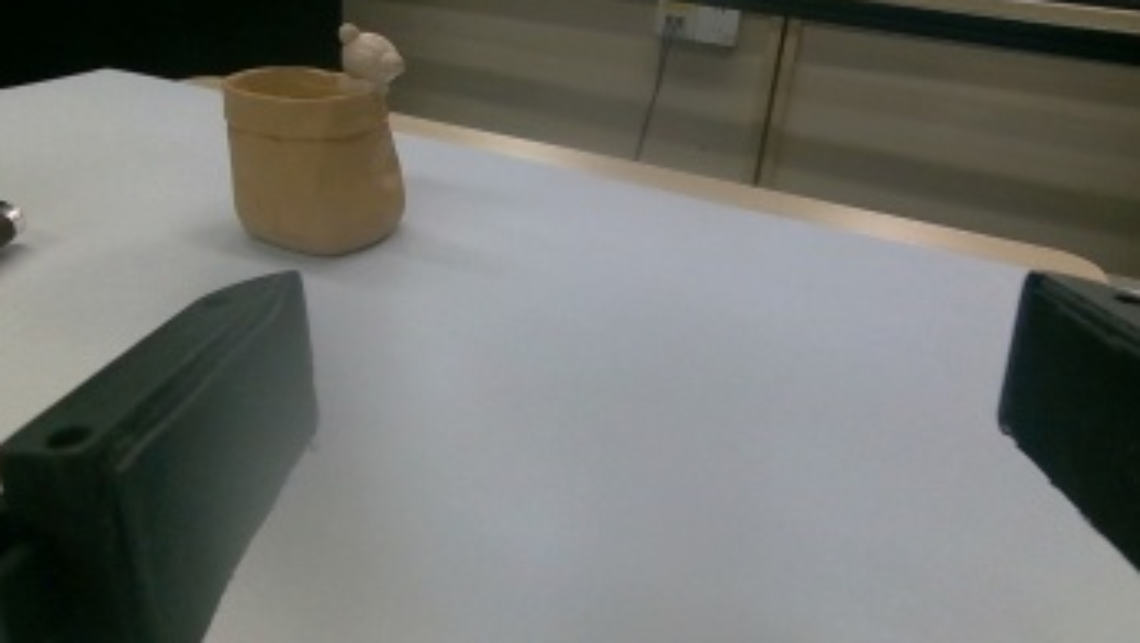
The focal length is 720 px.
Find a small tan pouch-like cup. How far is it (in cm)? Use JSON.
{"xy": [314, 156], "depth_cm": 32.8}
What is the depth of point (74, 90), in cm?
56.4
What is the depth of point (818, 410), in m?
0.272
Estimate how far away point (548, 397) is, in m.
0.267
